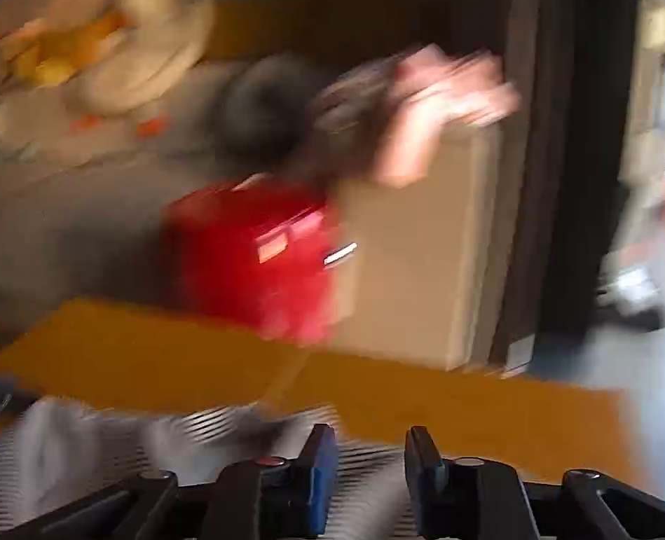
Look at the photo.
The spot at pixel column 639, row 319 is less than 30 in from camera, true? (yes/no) no
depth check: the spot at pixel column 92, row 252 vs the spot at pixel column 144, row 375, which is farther spot at pixel column 92, row 252
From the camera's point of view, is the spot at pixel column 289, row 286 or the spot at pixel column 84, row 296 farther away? spot at pixel column 84, row 296
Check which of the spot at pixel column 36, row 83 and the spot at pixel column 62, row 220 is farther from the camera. spot at pixel column 36, row 83
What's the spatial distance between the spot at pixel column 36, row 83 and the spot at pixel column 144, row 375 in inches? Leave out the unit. 74.8
